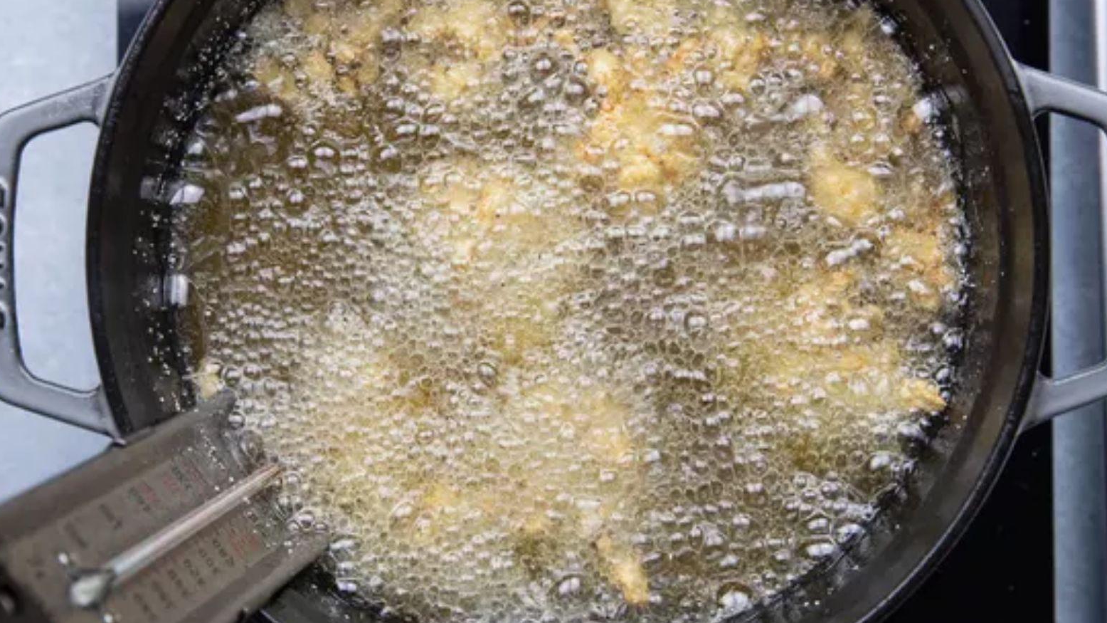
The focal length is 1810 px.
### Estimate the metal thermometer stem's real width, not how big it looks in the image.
0.6 centimetres

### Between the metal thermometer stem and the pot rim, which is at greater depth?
The pot rim

